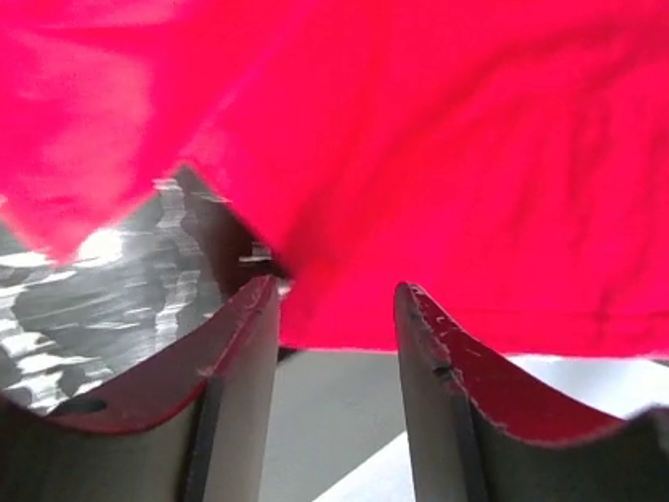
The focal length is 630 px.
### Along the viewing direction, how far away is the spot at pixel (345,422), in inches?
Around 15.9 in.

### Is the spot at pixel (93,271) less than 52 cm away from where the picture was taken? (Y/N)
Y

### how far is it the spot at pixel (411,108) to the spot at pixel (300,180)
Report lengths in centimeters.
About 5.6 cm.

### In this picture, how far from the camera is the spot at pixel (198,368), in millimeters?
90 mm or so.

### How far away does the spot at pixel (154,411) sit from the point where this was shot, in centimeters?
Maybe 7.3 cm.

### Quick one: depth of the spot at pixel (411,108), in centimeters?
That's 25.4 cm.

